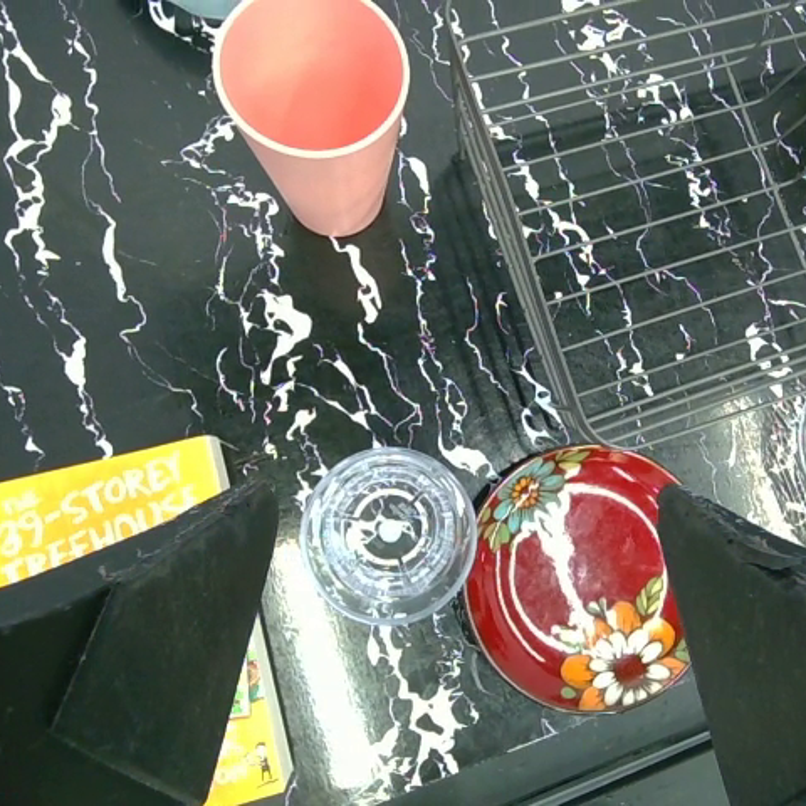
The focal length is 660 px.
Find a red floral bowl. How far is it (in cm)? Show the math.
Position in the image: (573, 617)
Edge pixels: (564, 449), (582, 710)
Apparent size = √((582 − 564)² + (710 − 449)²) = 262 px
Actual size ≈ 15.4 cm
Distance = focal length × actual size ÷ apparent size = 660 × 15.4 ÷ 262 = 38.8 cm
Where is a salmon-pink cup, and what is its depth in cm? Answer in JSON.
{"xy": [313, 76], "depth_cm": 34.6}
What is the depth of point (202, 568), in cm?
10.7
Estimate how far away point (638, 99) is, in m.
0.46
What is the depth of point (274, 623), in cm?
38.2
